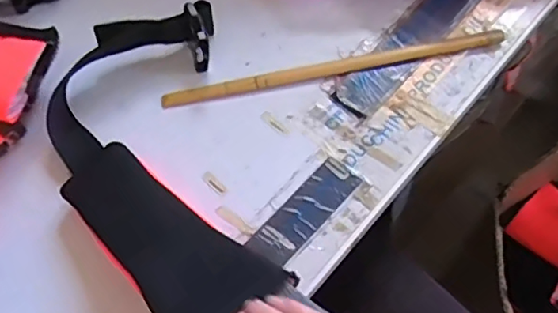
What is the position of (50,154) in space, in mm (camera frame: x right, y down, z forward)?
(-213, -2, 551)

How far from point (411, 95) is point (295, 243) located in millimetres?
182

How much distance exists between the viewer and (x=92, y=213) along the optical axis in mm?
496

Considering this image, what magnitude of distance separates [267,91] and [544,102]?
0.812 meters

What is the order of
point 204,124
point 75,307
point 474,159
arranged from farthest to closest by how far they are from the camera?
point 474,159
point 204,124
point 75,307

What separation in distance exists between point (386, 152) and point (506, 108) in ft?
2.373

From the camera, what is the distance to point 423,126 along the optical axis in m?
0.547

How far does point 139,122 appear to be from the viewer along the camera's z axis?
57.3cm

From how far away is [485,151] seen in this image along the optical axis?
1175 mm

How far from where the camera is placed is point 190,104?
57.6 cm

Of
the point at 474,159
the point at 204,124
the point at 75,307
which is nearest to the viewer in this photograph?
the point at 75,307

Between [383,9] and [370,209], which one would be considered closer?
[370,209]

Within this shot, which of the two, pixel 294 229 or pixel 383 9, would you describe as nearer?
pixel 294 229

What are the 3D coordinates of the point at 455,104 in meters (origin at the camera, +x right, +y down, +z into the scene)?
(0.168, -0.049, 0.554)

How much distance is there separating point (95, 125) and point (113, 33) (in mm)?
90

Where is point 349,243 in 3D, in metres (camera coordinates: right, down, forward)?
(0.061, 0.075, 0.503)

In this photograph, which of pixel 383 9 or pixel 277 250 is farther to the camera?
pixel 383 9

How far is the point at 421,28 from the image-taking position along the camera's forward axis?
23.35 inches

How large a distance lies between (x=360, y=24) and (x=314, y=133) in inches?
5.28

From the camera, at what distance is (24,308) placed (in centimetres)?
50.3

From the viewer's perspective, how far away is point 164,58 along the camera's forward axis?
23.66 inches

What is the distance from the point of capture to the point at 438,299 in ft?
1.854

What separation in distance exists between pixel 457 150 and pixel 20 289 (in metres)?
0.896
